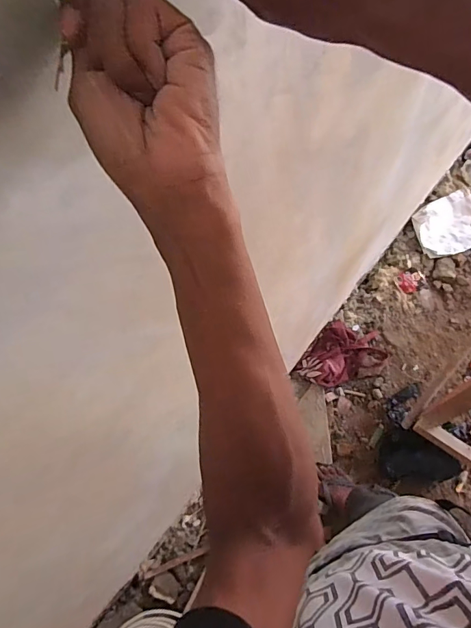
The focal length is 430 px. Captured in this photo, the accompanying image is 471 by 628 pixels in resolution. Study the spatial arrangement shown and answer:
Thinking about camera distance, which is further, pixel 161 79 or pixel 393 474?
pixel 393 474

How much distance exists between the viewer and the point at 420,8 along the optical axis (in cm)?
18.2

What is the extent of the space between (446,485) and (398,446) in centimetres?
18.9

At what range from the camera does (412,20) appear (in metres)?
0.186

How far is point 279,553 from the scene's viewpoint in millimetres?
284

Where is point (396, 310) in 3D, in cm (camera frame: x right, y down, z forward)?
(57.1, -1.2, 144.3)

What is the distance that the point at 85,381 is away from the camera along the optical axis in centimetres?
49.6

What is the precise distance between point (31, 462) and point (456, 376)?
1303 millimetres

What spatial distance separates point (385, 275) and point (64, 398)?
4.166ft

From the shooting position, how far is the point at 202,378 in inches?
10.86

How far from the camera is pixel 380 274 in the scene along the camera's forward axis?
1.503 m

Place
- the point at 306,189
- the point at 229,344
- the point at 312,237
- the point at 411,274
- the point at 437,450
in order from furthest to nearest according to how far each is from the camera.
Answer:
the point at 411,274 > the point at 437,450 > the point at 312,237 > the point at 306,189 > the point at 229,344

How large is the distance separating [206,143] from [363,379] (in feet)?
4.225

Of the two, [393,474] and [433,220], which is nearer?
[393,474]

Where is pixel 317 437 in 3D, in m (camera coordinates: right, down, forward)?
(0.269, 0.394, 1.325)

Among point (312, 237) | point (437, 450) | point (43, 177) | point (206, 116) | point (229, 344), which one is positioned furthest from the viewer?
point (437, 450)

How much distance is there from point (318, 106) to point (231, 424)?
42.5cm

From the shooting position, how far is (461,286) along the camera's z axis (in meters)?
1.439

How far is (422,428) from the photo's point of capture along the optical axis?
1.220m

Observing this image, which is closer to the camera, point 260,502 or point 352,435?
point 260,502

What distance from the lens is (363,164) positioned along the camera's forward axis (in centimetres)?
77.3

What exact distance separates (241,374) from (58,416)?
30.6 centimetres

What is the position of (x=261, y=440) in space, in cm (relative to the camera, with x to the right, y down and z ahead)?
(1.8, 8.1, 27.2)
